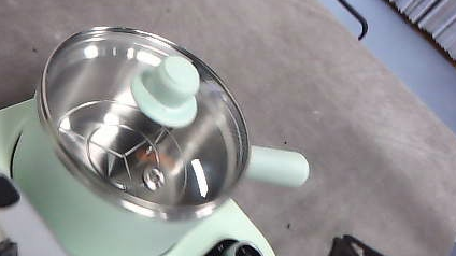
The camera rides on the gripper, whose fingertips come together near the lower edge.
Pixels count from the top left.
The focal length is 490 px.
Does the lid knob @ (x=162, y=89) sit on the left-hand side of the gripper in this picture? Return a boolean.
True
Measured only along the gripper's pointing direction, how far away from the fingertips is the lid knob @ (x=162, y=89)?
Roughly 19.9 cm.
